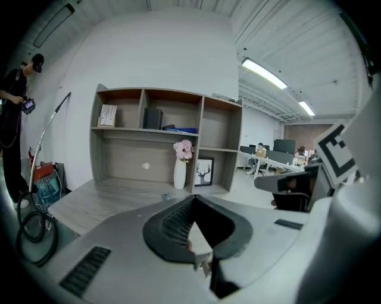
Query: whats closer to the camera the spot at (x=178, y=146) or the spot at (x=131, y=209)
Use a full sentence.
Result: Out of the spot at (x=178, y=146) and the spot at (x=131, y=209), closest to the camera is the spot at (x=131, y=209).
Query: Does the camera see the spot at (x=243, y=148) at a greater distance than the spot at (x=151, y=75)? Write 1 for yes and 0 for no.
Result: 1
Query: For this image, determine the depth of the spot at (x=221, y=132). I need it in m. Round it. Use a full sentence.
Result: The distance between the camera and the spot at (x=221, y=132) comes out to 0.60 metres.
